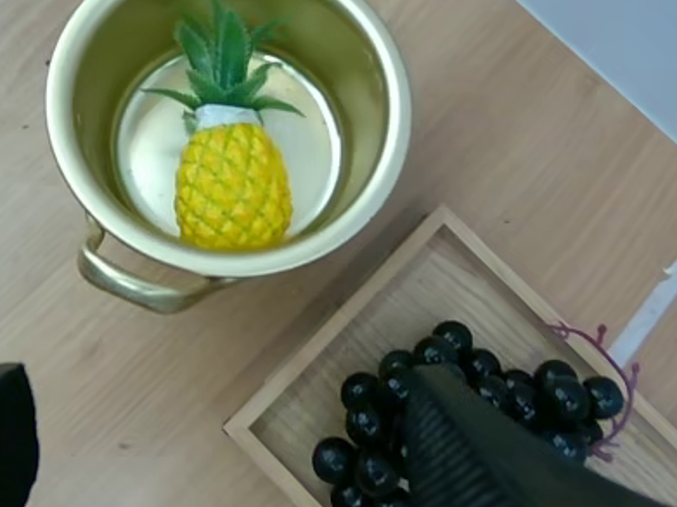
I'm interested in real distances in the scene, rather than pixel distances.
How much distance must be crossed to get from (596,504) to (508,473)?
1.0 centimetres

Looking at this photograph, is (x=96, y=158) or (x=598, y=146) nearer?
(x=96, y=158)

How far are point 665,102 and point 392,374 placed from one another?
0.243 meters

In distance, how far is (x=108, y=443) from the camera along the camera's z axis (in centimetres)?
32.6

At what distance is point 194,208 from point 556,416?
18.8 centimetres

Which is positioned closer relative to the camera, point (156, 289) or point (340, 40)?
point (156, 289)

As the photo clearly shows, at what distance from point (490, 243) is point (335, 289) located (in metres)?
0.093

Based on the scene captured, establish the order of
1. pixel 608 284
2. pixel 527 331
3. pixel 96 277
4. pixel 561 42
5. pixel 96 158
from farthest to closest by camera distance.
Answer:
pixel 561 42
pixel 608 284
pixel 527 331
pixel 96 158
pixel 96 277

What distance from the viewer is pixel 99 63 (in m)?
0.312

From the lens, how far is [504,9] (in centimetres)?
41.7

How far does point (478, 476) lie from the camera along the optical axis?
85 millimetres

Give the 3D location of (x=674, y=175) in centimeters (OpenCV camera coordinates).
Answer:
(20.2, -4.8, 41.5)

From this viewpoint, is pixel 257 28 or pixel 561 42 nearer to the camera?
pixel 257 28

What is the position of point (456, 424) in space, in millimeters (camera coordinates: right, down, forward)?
(16, 23, 95)

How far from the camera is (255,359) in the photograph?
0.347 m

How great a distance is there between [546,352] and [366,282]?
0.106m

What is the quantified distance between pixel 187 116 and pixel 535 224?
0.204 meters

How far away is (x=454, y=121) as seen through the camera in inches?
15.56

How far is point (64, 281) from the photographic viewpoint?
1.105ft

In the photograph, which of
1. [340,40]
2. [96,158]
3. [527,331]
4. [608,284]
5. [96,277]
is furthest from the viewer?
[608,284]

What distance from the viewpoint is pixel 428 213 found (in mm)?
380

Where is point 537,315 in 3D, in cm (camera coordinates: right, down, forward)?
(10.2, 3.1, 35.5)

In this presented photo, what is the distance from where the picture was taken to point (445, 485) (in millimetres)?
97
